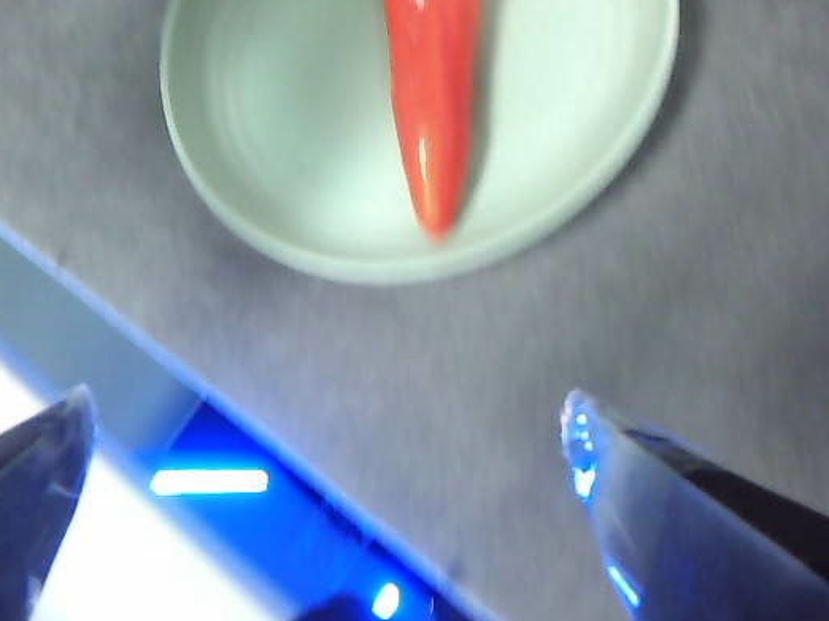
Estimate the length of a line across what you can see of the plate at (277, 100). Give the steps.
True span ≈ 19.3 cm
Edge pixels: (162, 89), (664, 89)
Span in pixels = 664 - 162 = 502 px
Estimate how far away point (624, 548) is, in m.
0.088
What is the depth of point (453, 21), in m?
0.264
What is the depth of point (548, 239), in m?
0.271
